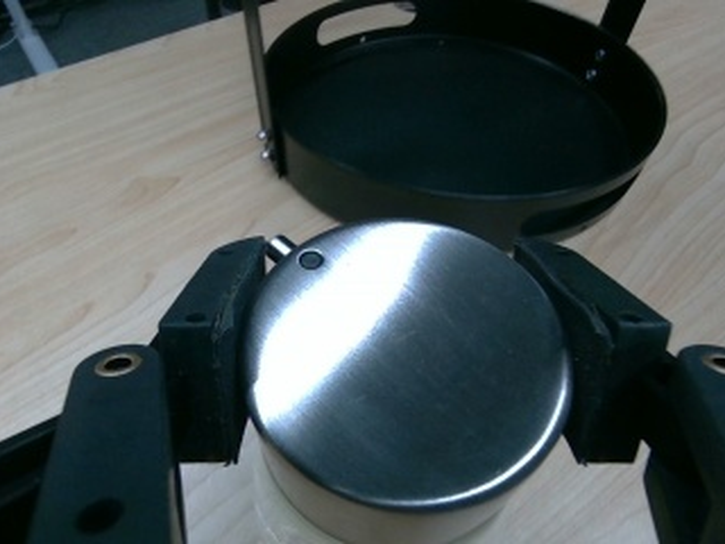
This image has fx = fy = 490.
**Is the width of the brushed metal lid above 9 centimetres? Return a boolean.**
false

